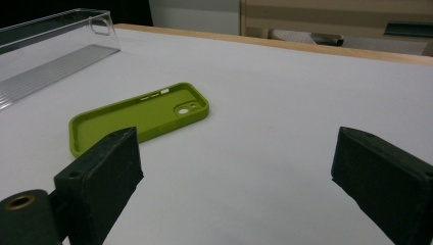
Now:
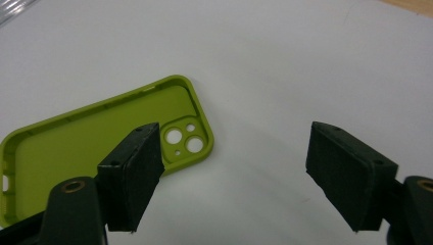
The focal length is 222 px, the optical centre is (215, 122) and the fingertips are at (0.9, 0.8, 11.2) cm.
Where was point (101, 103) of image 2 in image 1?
[133, 98]
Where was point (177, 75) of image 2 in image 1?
[183, 82]
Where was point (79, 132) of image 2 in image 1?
[119, 115]
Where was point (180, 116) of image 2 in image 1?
[186, 101]
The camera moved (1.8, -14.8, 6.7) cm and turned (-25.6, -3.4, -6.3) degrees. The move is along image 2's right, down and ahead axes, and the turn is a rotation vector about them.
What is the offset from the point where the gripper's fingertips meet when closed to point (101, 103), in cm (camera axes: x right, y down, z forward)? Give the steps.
In image 1: (133, 98)
Lens distortion: small
With the camera's turn undone = (133, 98) rotated by (25.6, 3.4, 6.3) degrees = (144, -24)
Shift in y = -24 - 103 = -127 px
Pixels from centre = -24 - 122 = -146 px
Depth = (focal length * move down - pixels from centre * move ahead) / shift = (222 * (-14.8) - (-146) * 6.7) / (-127) = (-3285.6 - (-978.2)) / (-127) = -2307.4 / (-127) = 18.2 cm
Right of the camera = (x - centre x) * depth / focal length = (101 - 215) * 18.2 / 222 = -9.3 cm
Down from the camera = (y - centre y) * depth / focal length = (103 - 122) * 18.2 / 222 = -1.6 cm
From the fingertips = (right, down, depth) - fingertips = (-9.3, -1.6, 18.2) - (0.9, 0.8, 11.2) = (-10.2, -2.4, 7.0) cm
Between the fingers? no
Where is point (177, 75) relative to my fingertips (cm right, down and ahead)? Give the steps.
In image 1: (183, 82)
Lens distortion: small
With the camera's turn undone = (183, 82) rotated by (25.6, 3.4, 6.3) degrees = (203, -41)
Shift in y = -41 - 75 = -116 px
Pixels from centre = -41 - 122 = -163 px
Depth = (focal length * move down - pixels from centre * move ahead) / shift = (222 * (-14.8) - (-163) * 6.7) / (-116) = (-3285.6 - (-1092.1)) / (-116) = -2193.5 / (-116) = 18.9 cm
Right of the camera = (x - centre x) * depth / focal length = (177 - 215) * 18.9 / 222 = -3.2 cm
Down from the camera = (y - centre y) * depth / focal length = (75 - 122) * 18.9 / 222 = -4.0 cm
From the fingertips = (right, down, depth) - fingertips = (-3.2, -4.0, 18.9) - (0.9, 0.8, 11.2) = (-4.1, -4.8, 7.7) cm
Between the fingers? no
